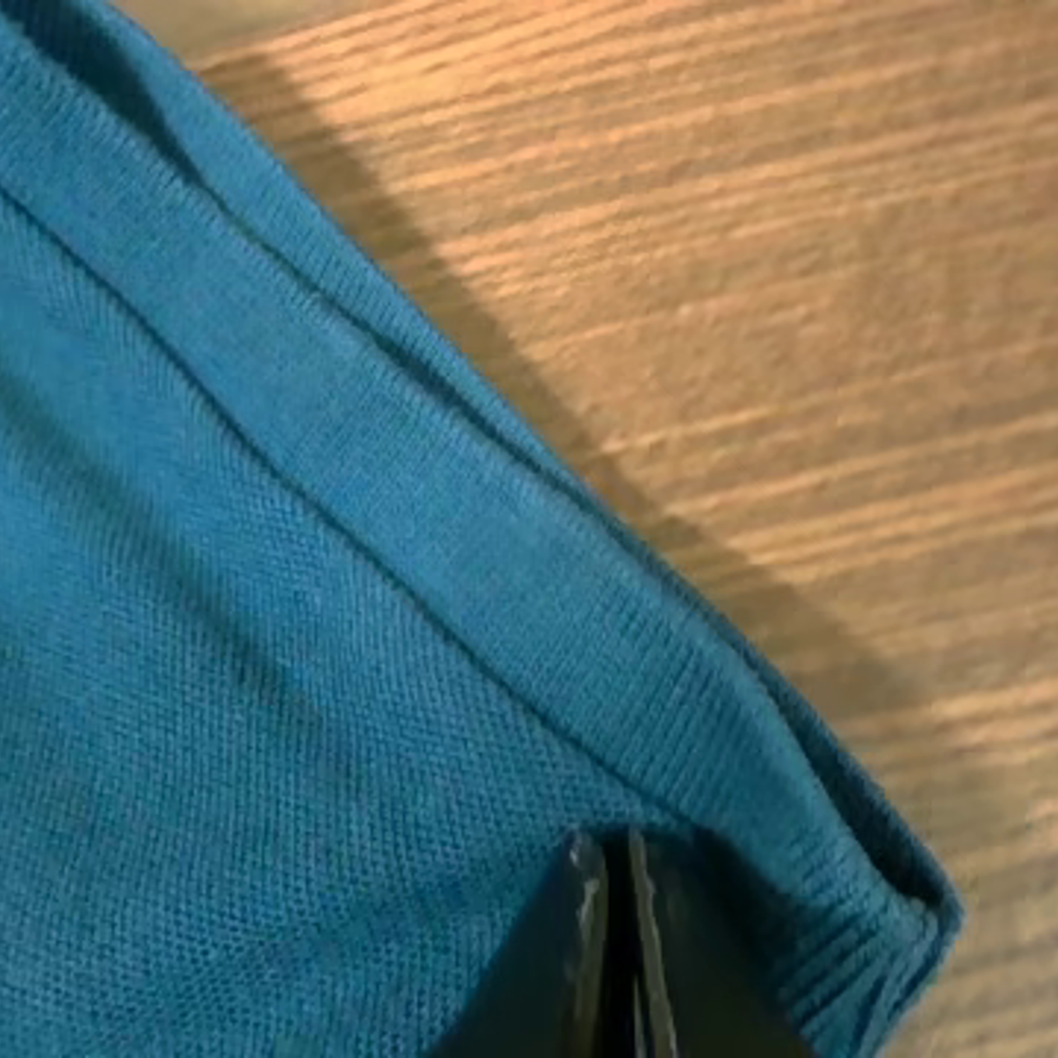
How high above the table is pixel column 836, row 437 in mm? 0
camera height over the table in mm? 109
